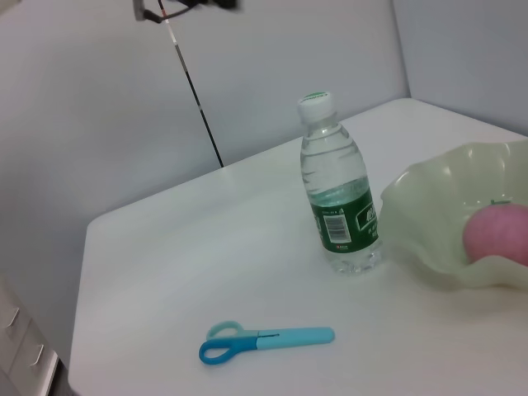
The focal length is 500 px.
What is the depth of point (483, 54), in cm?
67.2
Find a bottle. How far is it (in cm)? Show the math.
Location: (338, 199)
Opposite edges: (311, 94), (362, 271)
Size in the image = √((362 − 311)² + (271 − 94)²) = 184 px
Actual size ≈ 17.9 cm
Distance = focal length × actual size ÷ size in the image = 500 × 17.9 ÷ 184 = 48.6 cm
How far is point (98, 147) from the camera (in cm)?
80.0
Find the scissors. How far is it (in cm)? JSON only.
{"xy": [264, 340], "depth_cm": 44.2}
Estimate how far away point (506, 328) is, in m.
0.39
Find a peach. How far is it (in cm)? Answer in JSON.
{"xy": [499, 233], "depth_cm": 40.5}
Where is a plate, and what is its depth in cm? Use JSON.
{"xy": [429, 223], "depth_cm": 50.9}
